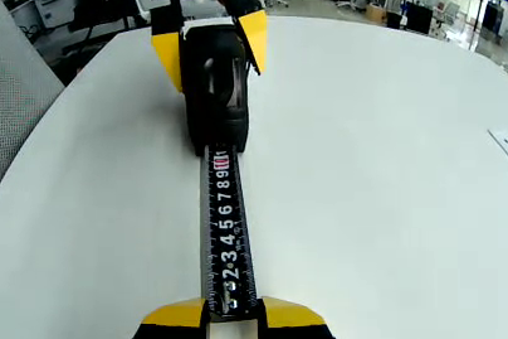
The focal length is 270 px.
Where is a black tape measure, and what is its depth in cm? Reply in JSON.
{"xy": [229, 258], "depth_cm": 13.2}
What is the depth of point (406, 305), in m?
0.114
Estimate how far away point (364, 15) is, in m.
3.672
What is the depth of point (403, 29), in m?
3.264
